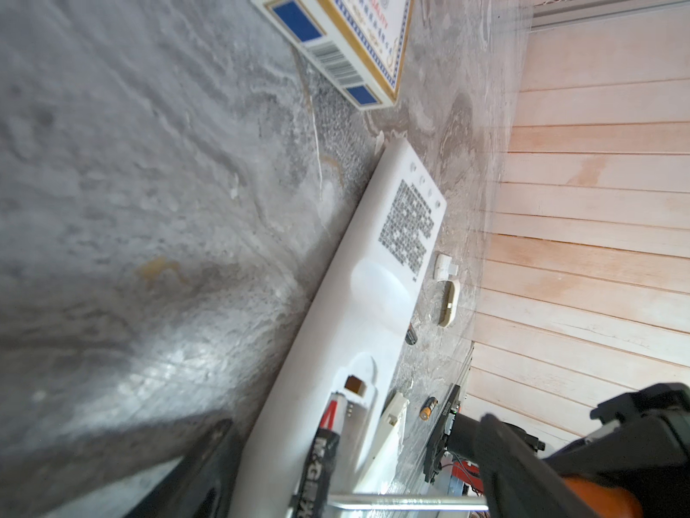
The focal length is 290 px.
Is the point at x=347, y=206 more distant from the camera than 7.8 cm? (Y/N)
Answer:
Y
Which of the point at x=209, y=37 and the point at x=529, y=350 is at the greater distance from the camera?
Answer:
The point at x=529, y=350
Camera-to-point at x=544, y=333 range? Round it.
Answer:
69 cm
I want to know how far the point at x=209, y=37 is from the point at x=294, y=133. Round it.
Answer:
3 cm
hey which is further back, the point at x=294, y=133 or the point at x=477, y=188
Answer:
The point at x=477, y=188
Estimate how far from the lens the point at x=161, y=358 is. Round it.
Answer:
7 cm
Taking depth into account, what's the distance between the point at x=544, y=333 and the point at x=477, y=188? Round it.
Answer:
50 cm
